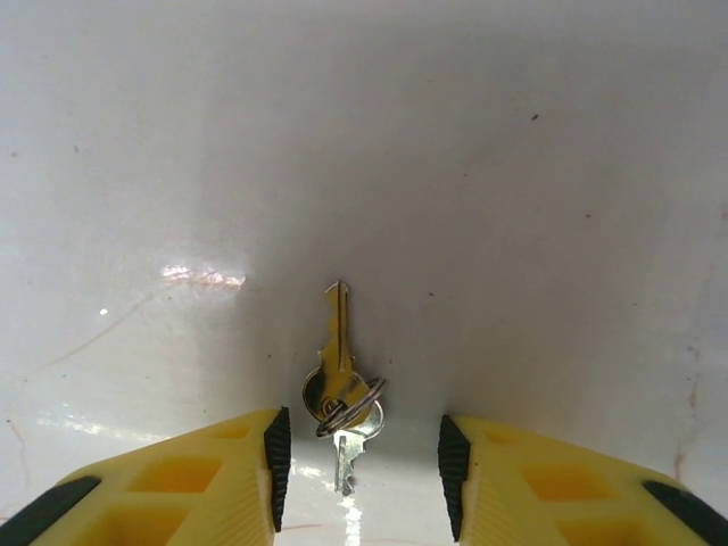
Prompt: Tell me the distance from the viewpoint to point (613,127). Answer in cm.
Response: Roughly 6.7 centimetres.

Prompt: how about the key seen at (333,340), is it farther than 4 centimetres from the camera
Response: Yes.

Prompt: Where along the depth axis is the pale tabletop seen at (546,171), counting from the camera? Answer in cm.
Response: Roughly 7.1 centimetres.

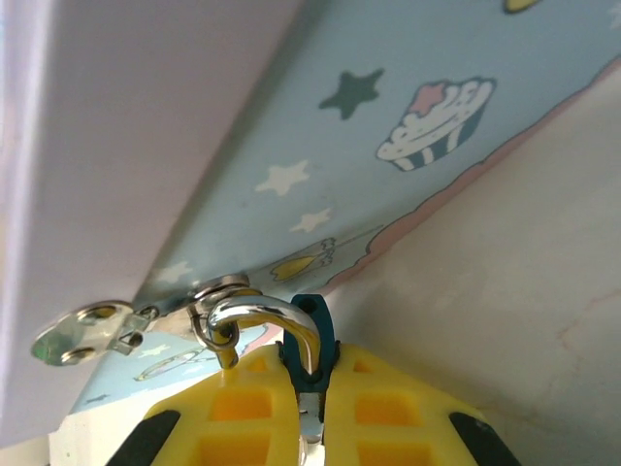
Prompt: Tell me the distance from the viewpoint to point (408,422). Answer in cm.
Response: Roughly 6.7 centimetres.

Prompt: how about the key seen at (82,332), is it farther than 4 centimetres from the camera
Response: Yes.

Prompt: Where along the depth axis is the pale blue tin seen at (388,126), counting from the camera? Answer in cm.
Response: Roughly 5.6 centimetres.

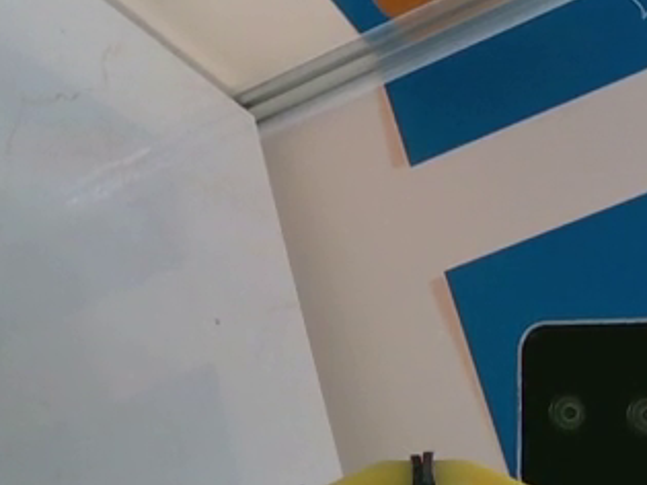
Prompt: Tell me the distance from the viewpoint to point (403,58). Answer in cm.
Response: Roughly 80.6 centimetres.

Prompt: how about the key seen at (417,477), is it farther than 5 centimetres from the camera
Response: Yes.

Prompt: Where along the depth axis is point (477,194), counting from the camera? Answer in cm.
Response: Roughly 75.0 centimetres.

